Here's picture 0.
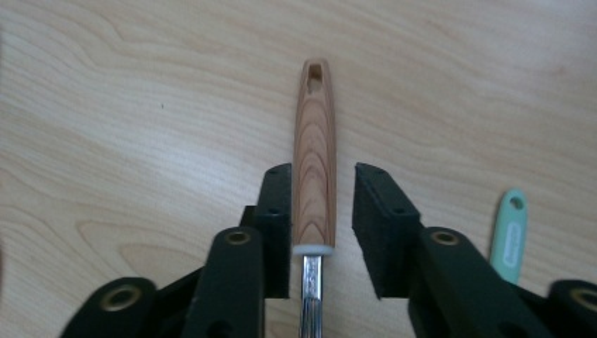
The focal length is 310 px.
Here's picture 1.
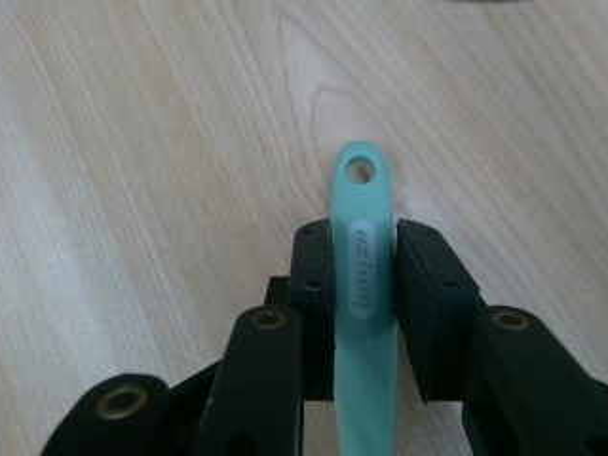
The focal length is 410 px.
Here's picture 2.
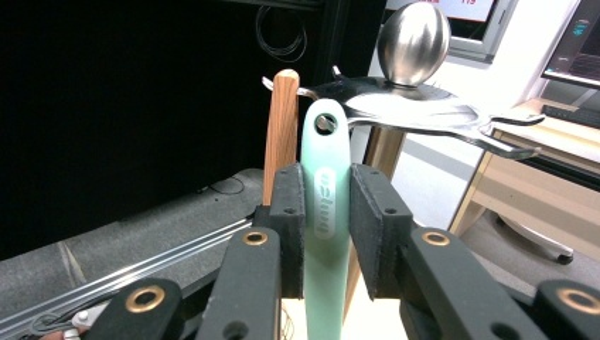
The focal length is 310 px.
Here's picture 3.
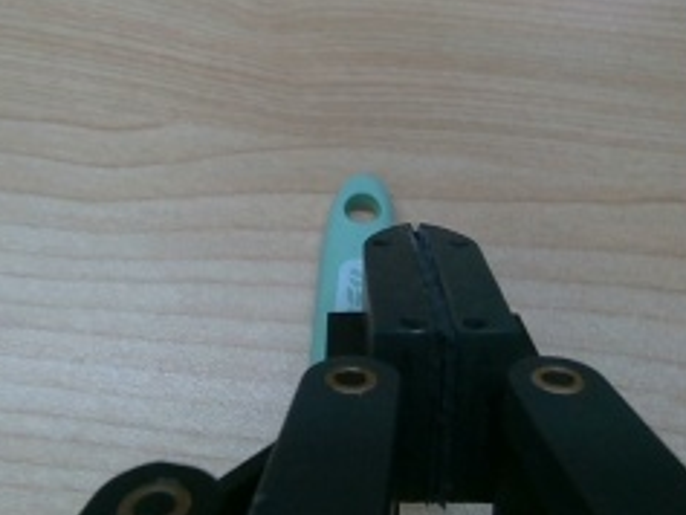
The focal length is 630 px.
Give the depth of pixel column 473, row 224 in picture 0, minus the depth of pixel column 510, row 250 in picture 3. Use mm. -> 37mm
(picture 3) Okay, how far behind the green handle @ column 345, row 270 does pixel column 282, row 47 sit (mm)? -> 36mm
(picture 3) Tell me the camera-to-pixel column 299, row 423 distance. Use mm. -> 65mm
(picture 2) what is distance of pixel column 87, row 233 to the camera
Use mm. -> 1363mm
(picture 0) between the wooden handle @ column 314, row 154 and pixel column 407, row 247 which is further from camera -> The wooden handle @ column 314, row 154
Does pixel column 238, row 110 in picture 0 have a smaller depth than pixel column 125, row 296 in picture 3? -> No
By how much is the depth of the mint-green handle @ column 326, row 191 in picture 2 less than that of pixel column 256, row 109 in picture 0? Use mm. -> 85mm
